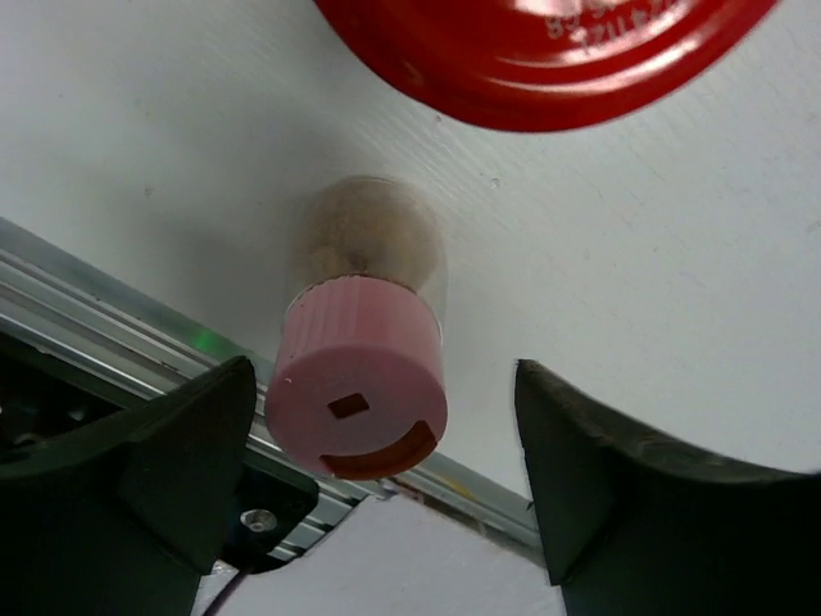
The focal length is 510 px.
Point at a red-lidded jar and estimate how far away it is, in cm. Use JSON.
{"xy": [552, 51], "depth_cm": 6.0}
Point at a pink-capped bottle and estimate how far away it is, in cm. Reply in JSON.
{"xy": [357, 397], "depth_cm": 12.5}
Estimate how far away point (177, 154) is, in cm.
19.6
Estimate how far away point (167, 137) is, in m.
0.193
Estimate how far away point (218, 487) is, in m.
0.120
